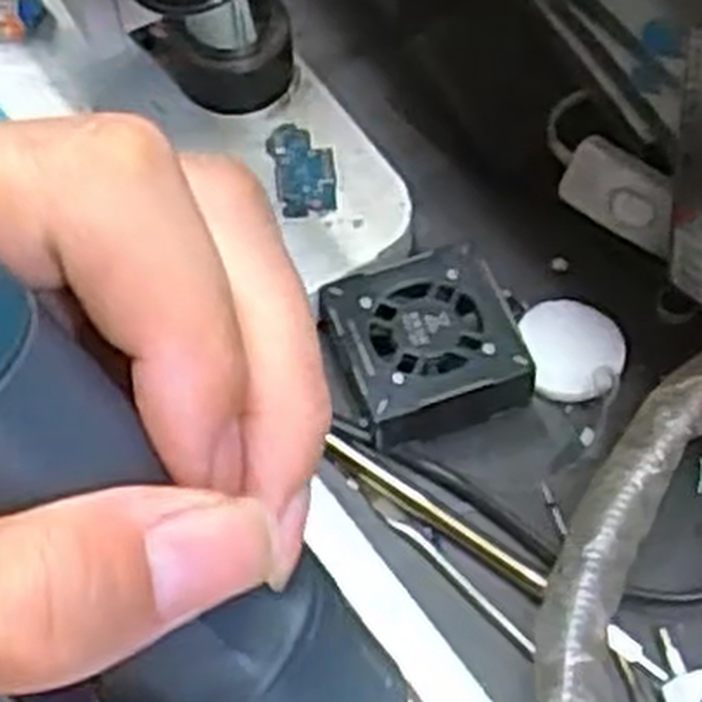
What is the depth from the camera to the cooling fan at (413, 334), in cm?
40.6
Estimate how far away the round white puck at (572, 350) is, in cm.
41.7
